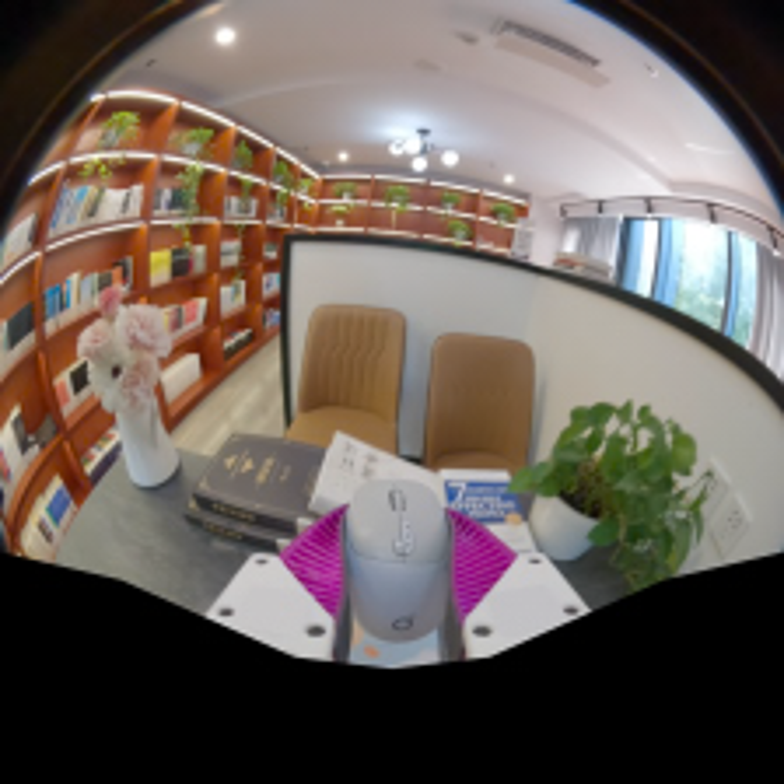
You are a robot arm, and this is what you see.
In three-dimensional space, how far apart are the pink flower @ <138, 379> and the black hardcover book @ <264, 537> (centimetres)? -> about 29.2 cm
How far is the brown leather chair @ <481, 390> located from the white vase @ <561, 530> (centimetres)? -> about 69.6 cm
